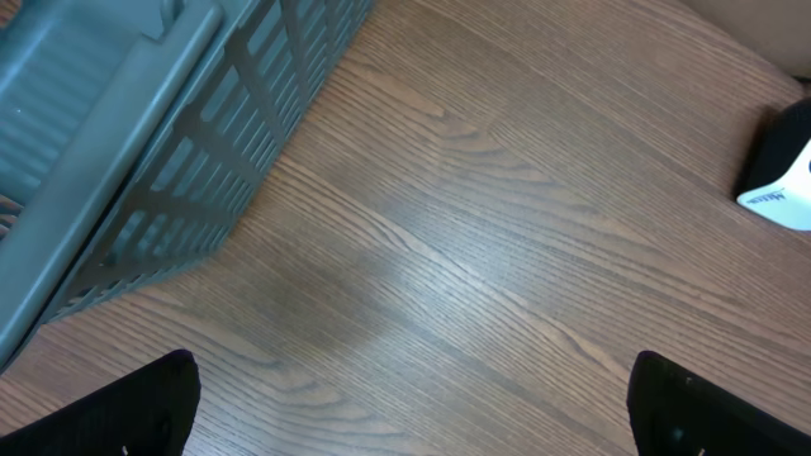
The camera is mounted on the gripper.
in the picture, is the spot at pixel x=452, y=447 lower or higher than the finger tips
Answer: lower
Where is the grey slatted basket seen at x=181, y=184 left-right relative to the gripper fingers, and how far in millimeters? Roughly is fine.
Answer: left 104mm
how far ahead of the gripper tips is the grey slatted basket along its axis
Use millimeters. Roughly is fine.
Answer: approx. 110mm
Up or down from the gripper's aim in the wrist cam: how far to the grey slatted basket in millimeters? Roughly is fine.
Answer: up 7mm
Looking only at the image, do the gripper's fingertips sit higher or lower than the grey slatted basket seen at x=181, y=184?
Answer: lower
